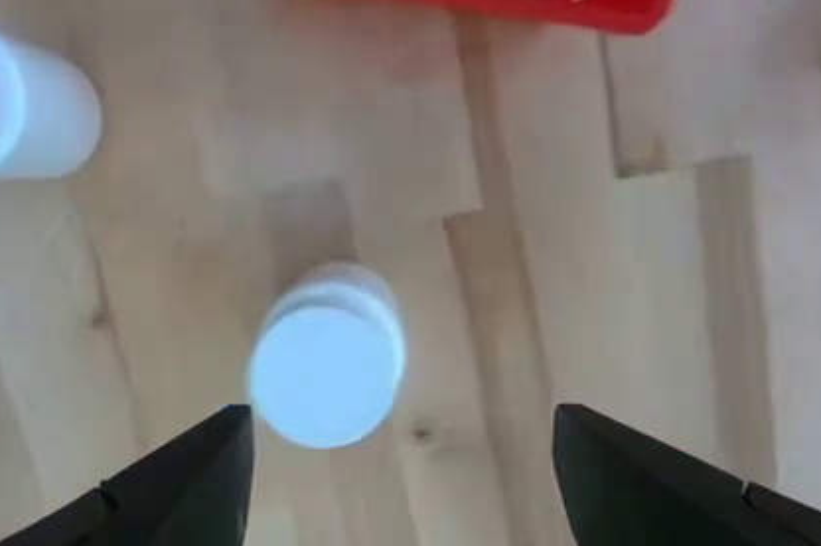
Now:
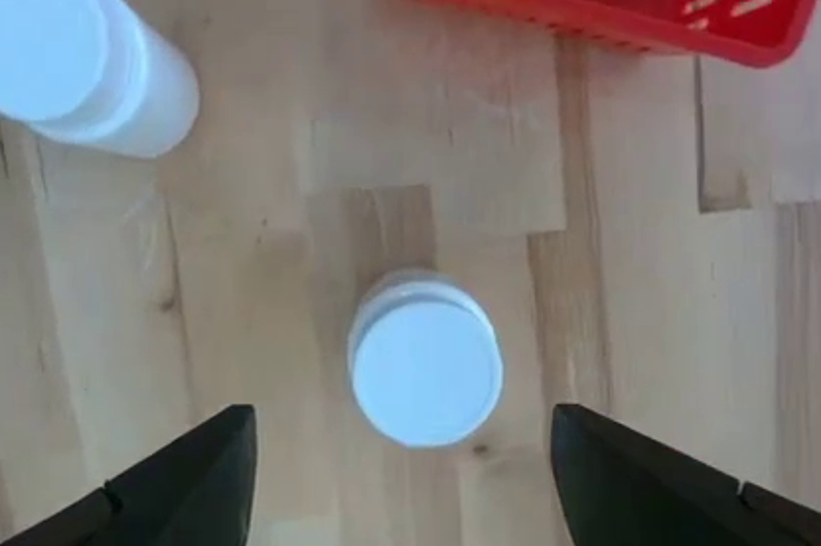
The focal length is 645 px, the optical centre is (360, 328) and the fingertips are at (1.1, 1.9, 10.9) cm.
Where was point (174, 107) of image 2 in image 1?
[67, 127]
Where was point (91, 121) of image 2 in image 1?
out of view
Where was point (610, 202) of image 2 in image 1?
[525, 177]
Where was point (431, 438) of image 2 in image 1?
[336, 436]
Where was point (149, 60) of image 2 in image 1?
[24, 88]
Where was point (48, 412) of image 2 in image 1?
out of view
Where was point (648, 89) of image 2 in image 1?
[551, 58]
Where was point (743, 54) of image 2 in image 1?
[618, 22]
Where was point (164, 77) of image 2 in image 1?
[45, 103]
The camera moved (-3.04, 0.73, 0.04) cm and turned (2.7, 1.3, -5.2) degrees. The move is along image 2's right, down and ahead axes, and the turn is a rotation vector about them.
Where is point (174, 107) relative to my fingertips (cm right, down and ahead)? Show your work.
Same point in image 1: (67, 127)
Lens distortion: small
Without the rotation = (67, 127) rotated by (-2.7, -1.3, 5.2) degrees = (72, 132)
Parallax in x = 72 - 174 = -102 px
Pixels from centre = 72 - 360 = -288 px
Depth = (focal length × move right - pixels from centre × move ahead) / parallax = (645 × (-3.04) - (-288) × 0.04) / (-102) = (-1960.8 - (-11.52)) / (-102) = -1949.28 / (-102) = 19.1 cm
Right of the camera = (x - centre x) × depth / focal length = (174 - 360) × 19.1 / 645 = -5.5 cm
Down from the camera = (y - centre y) × depth / focal length = (107 - 328) × 19.1 / 645 = -6.5 cm
Offset = (right, down, depth) - fingertips = (-5.5, -6.5, 19.1) - (1.1, 1.9, 10.9) = (-6.6, -8.4, 8.2) cm
Would closing now pinch that exact spot? no
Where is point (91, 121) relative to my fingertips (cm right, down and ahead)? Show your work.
Same point in image 1: out of view, so can't triangulate
Depth ≈ 15.5 cm
Right of the camera = (x - centre x) × depth / focal length = (91 - 360) × 15.5 / 645 = -6.5 cm
Down from the camera = (y - centre y) × depth / focal length = (121 - 328) × 15.5 / 645 = -5.0 cm
Offset = (right, down, depth) - fingertips = (-6.5, -5.0, 15.5) - (1.1, 1.9, 10.9) = (-7.6, -6.9, 4.6) cm
Would closing now pinch that exact spot? no
